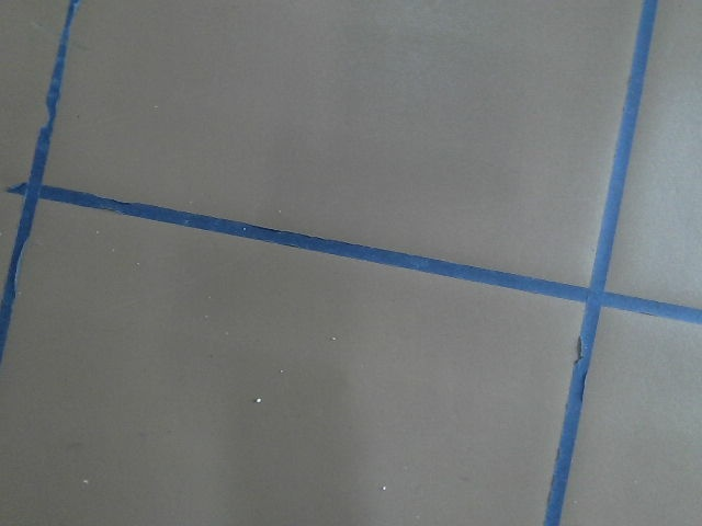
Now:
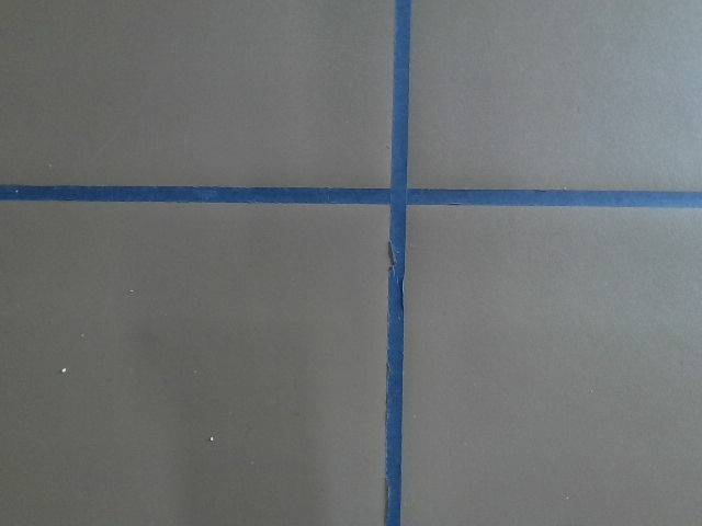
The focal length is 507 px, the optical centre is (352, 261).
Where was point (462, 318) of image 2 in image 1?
[634, 419]
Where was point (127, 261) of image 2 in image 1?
[335, 311]
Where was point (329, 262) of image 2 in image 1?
[520, 345]
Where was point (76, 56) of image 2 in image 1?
[321, 116]
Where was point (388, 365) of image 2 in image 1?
[559, 450]
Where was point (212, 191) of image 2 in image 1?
[424, 261]
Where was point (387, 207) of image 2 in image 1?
[583, 305]
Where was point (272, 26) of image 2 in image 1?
[505, 121]
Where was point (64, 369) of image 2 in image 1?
[258, 399]
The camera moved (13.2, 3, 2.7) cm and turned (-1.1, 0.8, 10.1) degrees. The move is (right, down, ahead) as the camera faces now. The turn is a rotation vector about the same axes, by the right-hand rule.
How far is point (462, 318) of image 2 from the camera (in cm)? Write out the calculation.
In image 1: (634, 419)
Lens distortion: small
Without the rotation = (634, 419) rotated by (1.1, -0.8, -10.1) degrees = (646, 357)
Disparity in x = 646 - 462 = 184 px
Pixels from centre = 646 - 352 = 294 px
Depth = (focal length × move right - pixels from centre × move ahead) / disparity = (507 × 13.2 - 294 × 2.7) / 184 = (6692.4 - 793.8) / 184 = 5898.6 / 184 = 32.1 cm
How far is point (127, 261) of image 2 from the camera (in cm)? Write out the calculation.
In image 1: (335, 311)
Lens distortion: small
Without the rotation = (335, 311) rotated by (1.1, -0.8, -10.1) degrees = (336, 304)
Disparity in x = 336 - 127 = 209 px
Pixels from centre = 336 - 352 = -16 px
Depth = (focal length × move right - pixels from centre × move ahead) / disparity = (507 × 13.2 - (-16) × 2.7) / 209 = (6692.4 - (-43.2)) / 209 = 6735.6 / 209 = 32.2 cm
